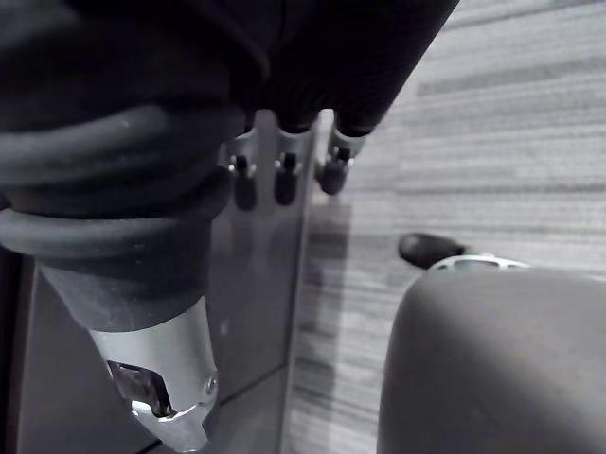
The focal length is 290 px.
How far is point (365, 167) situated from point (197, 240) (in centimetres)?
63.0

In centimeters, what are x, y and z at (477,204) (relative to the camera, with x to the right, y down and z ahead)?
(34.1, -6.0, 53.5)

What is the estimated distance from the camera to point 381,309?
607 mm

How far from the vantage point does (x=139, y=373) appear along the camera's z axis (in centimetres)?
7.5

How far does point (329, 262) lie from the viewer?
678mm

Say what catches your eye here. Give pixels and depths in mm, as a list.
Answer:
- striped floor (530, 142): 504 mm

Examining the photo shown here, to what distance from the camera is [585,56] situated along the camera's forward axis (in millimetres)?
472

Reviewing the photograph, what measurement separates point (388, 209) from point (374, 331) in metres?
0.264

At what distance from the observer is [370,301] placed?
0.619m

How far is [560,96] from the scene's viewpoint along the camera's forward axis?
488 millimetres

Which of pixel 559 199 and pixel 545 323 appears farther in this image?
pixel 559 199

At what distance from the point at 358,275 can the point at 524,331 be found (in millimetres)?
538

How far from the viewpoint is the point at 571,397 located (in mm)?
110

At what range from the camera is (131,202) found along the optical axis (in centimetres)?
5.2

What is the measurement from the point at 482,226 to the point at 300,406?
1.846 feet

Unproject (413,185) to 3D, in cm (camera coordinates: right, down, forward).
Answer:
(24.4, -10.6, 59.4)

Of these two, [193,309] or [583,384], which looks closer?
[193,309]

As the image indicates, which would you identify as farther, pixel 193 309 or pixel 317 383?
pixel 317 383
